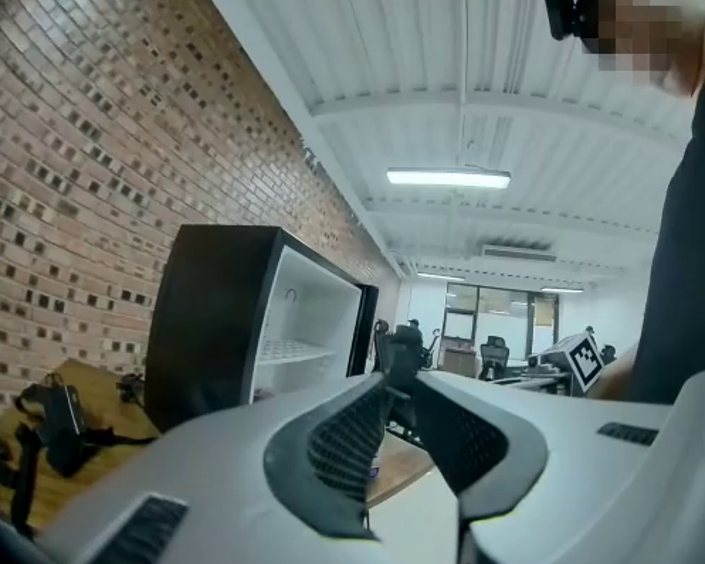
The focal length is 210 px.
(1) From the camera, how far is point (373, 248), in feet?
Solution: 12.8 ft
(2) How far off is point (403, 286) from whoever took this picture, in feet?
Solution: 16.0 ft
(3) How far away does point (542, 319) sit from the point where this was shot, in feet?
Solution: 12.4 ft
